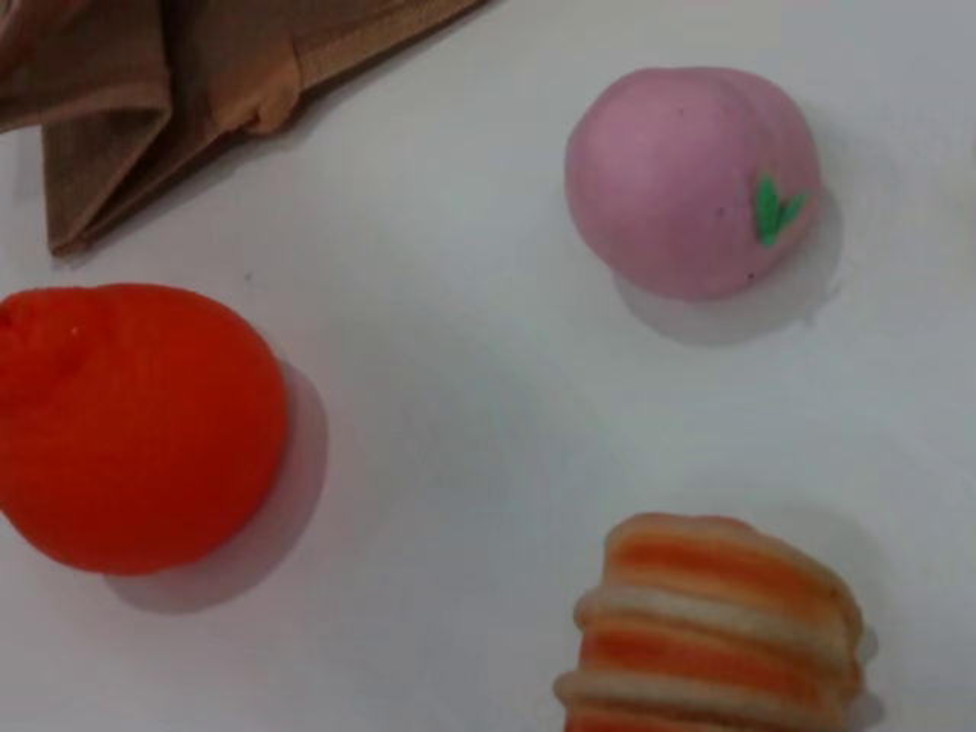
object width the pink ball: 6.1 cm
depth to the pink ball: 20.5 cm
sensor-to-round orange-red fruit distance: 22.9 cm
